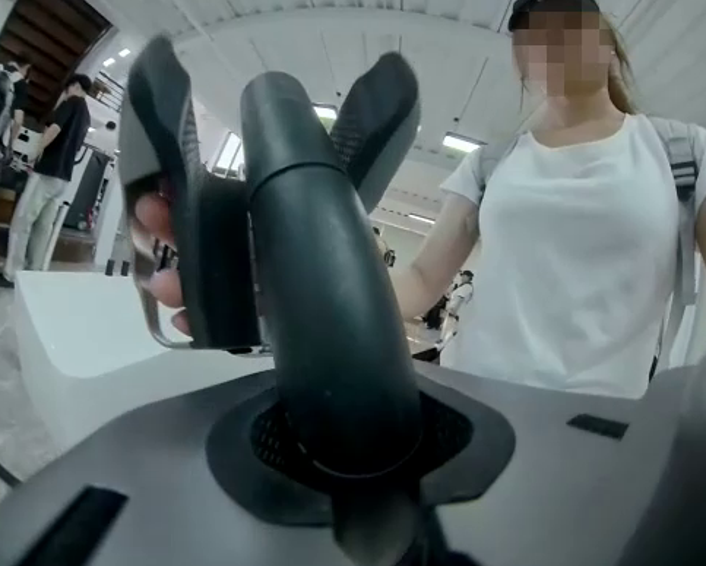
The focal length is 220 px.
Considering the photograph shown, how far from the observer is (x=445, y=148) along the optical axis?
253.8cm

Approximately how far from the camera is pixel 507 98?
1.36 metres

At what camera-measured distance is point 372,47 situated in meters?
1.29

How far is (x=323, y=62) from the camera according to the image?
158.4 cm

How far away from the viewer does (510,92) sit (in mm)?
1284

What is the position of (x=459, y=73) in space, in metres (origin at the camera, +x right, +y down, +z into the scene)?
(0.953, -1.805, 1.320)

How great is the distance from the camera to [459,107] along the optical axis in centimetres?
172.6

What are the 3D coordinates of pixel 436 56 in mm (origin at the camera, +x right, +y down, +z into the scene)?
(711, -1874, 1221)

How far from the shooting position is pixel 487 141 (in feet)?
6.75

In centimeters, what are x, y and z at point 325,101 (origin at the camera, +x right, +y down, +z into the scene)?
(-36.5, -229.3, 225.5)

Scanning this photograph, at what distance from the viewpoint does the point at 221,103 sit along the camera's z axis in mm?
2547

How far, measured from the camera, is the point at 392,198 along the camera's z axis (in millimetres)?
4831
